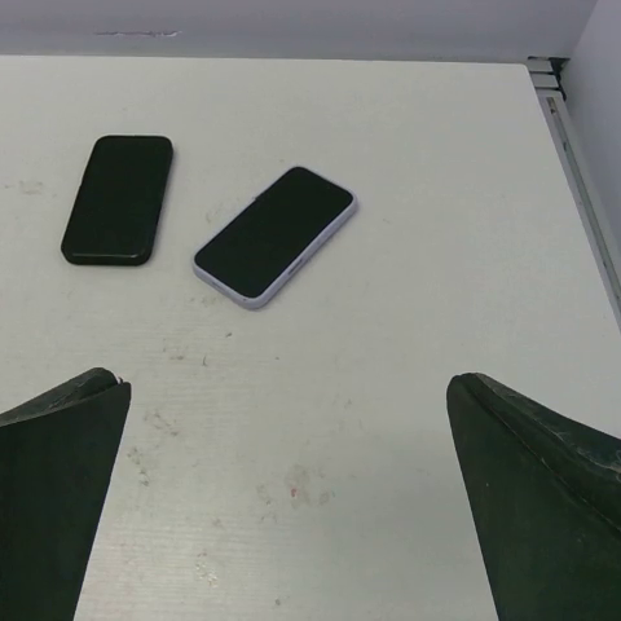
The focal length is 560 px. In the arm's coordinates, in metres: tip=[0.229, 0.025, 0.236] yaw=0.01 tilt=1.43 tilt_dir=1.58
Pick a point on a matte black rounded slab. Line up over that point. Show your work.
Matte black rounded slab: pixel (119, 198)
Going straight down, the gripper lands at: (288, 542)
Gap right in the picture ≈ -0.153 m
Gap up in the picture ≈ 0.287 m
Picture right, in the arm's axes = (cos(yaw), sin(yaw)) = (cos(0.01), sin(0.01)) = (1.000, 0.010)
Picture up, in the arm's axes = (-sin(yaw), cos(yaw)) = (-0.010, 1.000)
Move = gap right × picture right + gap up × picture up = -0.153 × (1.000, 0.010) + 0.287 × (-0.010, 1.000) = (-0.156, 0.285) m
Goal = tip + move = (0.229, 0.025) + (-0.156, 0.285) = (0.073, 0.310) m
Distance to move = √((-0.156)² + 0.285²) = 0.325 m
Lined up before moving (within 0.02 m)? 0.325 ≥ 0.02, so no
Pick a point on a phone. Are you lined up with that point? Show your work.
Phone: pixel (277, 233)
Going straight down, the gripper lands at: (288, 542)
Gap right in the picture ≈ -0.012 m
Gap up in the picture ≈ 0.246 m
Picture right, in the arm's axes = (cos(yaw), sin(yaw)) = (cos(0.01), sin(0.01)) = (1.000, 0.010)
Picture up, in the arm's axes = (-sin(yaw), cos(yaw)) = (-0.010, 1.000)
Move = gap right × picture right + gap up × picture up = -0.012 × (1.000, 0.010) + 0.246 × (-0.010, 1.000) = (-0.014, 0.246) m
Goal = tip + move = (0.229, 0.025) + (-0.014, 0.246) = (0.215, 0.271) m
Distance to move = √((-0.014)² + 0.246²) = 0.246 m
Lined up (within 0.02 m)? 0.246 ≥ 0.02, so no
